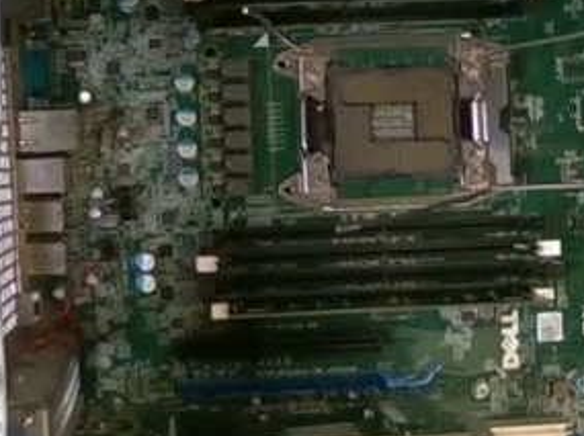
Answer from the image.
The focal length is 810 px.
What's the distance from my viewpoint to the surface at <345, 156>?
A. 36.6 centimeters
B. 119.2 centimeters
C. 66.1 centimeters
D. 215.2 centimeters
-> A. 36.6 centimeters
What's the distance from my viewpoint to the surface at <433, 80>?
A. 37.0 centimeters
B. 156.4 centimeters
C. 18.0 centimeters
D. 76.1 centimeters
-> A. 37.0 centimeters
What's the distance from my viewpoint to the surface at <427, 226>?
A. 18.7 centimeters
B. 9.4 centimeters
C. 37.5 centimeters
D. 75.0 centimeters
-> C. 37.5 centimeters
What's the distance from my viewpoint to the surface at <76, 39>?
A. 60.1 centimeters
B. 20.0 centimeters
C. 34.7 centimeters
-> C. 34.7 centimeters
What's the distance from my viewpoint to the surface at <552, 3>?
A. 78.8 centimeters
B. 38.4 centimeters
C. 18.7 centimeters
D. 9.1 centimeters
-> B. 38.4 centimeters
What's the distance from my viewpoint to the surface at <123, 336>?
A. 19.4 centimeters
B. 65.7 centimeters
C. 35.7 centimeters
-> C. 35.7 centimeters
